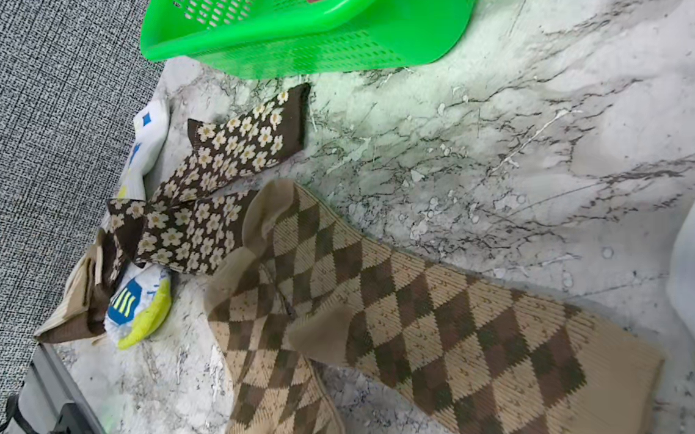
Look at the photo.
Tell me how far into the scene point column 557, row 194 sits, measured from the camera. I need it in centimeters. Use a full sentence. From where the picture was taken, point column 557, row 194 is about 20.7cm away.
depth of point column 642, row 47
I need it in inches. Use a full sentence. From the viewpoint of this photo, point column 642, row 47 is 7.8in away.
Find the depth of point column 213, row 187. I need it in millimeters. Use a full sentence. Seen from the camera, point column 213, row 187 lies at a depth of 475mm.
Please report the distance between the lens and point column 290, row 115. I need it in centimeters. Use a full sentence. In camera coordinates, point column 290, row 115 has a depth of 40.8cm.
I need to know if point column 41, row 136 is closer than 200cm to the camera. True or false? true
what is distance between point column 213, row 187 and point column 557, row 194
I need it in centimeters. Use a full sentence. distance from point column 213, row 187 to point column 557, row 194 is roughly 36.8cm
